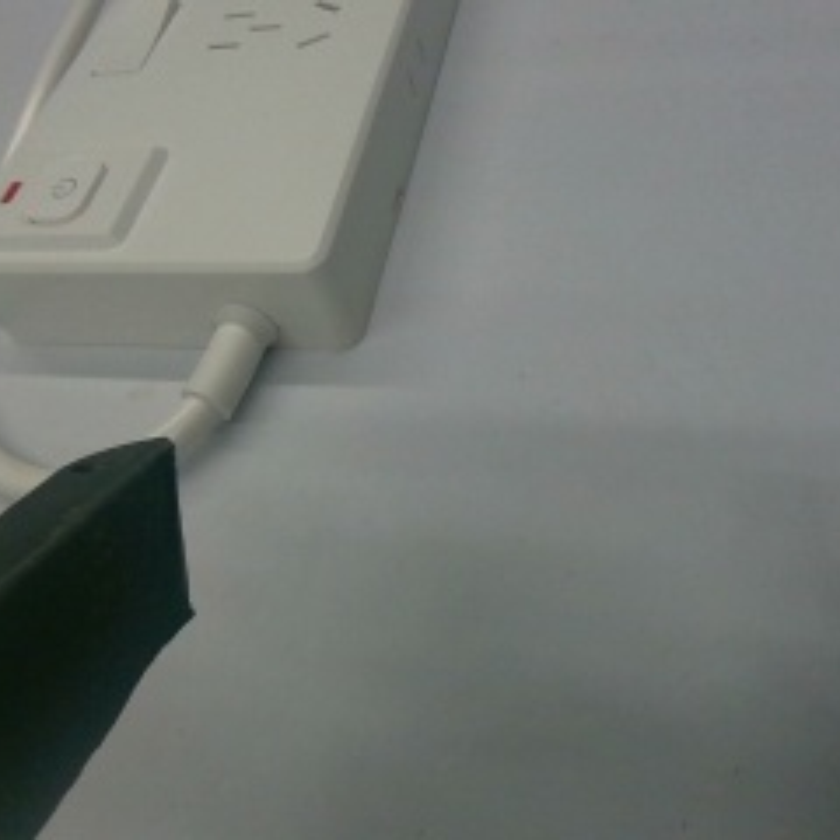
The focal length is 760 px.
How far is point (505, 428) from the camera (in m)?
0.141
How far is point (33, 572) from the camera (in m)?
0.064
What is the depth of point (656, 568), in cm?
12.2
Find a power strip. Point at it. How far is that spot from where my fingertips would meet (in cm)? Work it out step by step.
Where the fingertips would meet: pixel (520, 463), depth ~ 11.2 cm
Power strip: pixel (218, 148), depth ~ 16.1 cm
Forward = object depth - fingertip depth = 16.1 - 11.2 = 4.9 cm
Right of the fingertips ~ -6.0 cm
Down from the fingertips ~ -6.4 cm
Straight-line distance = sqrt(forward**2 + right**2 + down**2) = sqrt(4.9**2 + (-6.0)**2 + (-6.4)**2) = 10.0 cm
